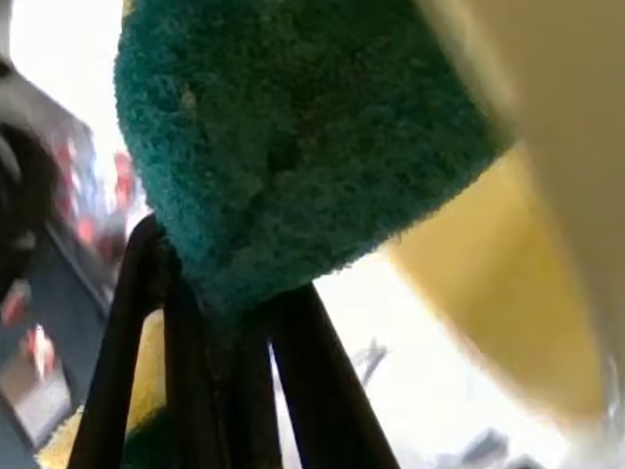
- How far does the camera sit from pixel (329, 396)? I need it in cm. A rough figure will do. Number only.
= 10
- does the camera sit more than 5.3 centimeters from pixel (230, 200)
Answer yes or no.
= yes
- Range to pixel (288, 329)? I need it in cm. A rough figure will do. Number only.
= 11
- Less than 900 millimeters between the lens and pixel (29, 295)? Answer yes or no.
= yes
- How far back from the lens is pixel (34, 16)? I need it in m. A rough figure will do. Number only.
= 0.39
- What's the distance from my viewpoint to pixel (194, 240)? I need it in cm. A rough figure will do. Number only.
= 10
